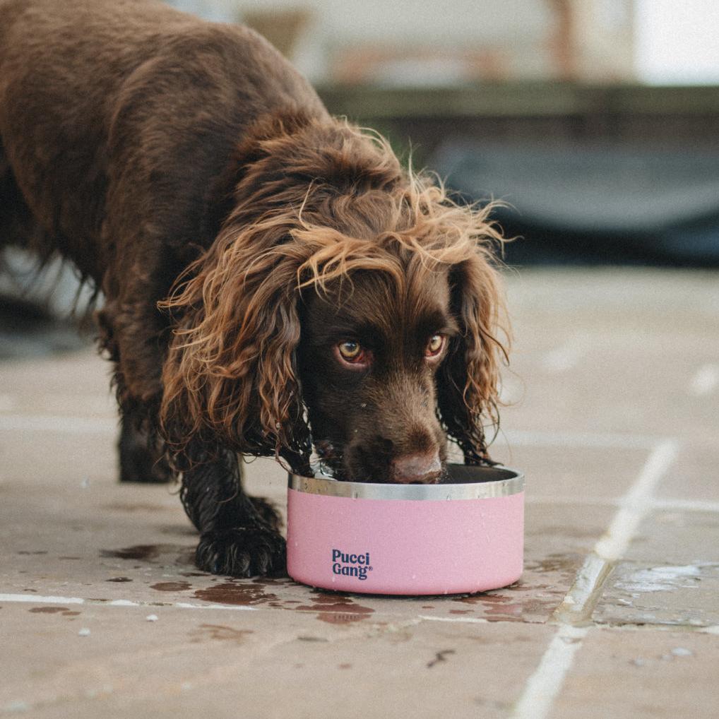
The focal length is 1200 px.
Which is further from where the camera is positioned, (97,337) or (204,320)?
(97,337)

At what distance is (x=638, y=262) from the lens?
9.62m

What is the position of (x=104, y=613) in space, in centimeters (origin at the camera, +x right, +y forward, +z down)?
(-48, 228, 48)

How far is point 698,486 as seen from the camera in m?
3.78

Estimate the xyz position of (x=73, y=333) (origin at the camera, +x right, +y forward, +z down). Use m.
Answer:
(-1.93, 8.08, -0.18)

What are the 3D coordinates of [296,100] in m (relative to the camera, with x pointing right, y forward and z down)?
(-0.16, 3.13, -0.68)

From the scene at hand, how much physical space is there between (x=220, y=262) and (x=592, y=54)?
93.3 feet

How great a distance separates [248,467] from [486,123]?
8.25 meters

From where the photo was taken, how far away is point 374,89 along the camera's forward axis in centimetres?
1217

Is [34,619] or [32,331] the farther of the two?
[32,331]

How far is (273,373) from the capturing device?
2650mm

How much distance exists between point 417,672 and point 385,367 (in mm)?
840

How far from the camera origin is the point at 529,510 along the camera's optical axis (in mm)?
3486

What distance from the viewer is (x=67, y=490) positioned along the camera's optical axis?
375 centimetres

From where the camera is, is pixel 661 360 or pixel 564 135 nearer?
pixel 661 360

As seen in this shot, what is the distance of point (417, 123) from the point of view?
39.8ft

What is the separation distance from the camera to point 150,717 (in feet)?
5.63

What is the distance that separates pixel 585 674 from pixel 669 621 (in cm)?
40

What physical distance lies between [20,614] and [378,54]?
27303 millimetres

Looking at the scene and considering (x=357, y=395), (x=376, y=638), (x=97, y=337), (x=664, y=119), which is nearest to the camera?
(x=376, y=638)

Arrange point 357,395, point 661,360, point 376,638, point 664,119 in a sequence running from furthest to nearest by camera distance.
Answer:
point 664,119
point 661,360
point 357,395
point 376,638

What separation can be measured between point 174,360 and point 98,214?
73cm

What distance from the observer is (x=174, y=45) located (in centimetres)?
319
